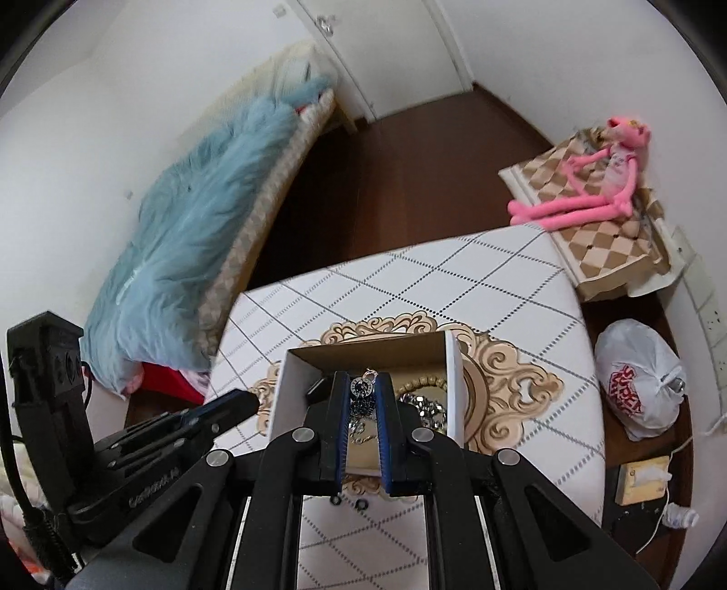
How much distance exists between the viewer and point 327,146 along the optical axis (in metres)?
2.030

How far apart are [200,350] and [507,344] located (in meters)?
0.584

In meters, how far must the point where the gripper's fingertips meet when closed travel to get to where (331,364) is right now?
0.191

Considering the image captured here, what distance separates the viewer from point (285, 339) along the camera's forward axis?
1.357 ft

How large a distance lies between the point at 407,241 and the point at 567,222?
0.626 meters

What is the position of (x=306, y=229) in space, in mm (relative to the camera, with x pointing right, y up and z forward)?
(-286, 416, 1416)

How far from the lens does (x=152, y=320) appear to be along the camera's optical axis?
475 millimetres

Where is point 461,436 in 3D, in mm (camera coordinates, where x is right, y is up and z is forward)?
(83, -106, 206)

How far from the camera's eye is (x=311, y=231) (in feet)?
4.564

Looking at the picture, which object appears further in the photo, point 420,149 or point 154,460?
point 420,149

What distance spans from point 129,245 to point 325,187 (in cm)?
139.7

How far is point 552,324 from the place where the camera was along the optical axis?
0.797 ft

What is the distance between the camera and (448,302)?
0.318 m

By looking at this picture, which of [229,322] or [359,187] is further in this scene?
[359,187]

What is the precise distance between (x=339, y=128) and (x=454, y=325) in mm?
2314

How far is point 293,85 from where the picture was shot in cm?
152.3

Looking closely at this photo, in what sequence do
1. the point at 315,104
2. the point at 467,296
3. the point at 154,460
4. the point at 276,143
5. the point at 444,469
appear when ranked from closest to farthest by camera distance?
the point at 444,469, the point at 154,460, the point at 467,296, the point at 276,143, the point at 315,104

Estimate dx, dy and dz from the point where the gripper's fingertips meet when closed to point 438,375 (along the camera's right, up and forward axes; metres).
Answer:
(0.078, -0.032, 0.144)

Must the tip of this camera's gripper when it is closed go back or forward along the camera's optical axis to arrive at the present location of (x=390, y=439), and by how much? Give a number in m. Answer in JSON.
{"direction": "back", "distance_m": 0.053}

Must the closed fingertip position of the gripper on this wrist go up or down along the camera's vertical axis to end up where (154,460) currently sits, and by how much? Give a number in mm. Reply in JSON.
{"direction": "down", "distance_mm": 34}

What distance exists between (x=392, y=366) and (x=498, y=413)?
12.4 cm

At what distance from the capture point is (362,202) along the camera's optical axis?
4.350 ft

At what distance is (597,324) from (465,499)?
2.445 feet

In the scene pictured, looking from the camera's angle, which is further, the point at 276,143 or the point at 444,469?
the point at 276,143

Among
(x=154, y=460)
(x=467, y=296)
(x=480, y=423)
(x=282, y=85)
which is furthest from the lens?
(x=282, y=85)

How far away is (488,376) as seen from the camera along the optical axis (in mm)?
253

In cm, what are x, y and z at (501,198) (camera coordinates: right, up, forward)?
(55.1, 43.5, 94.5)
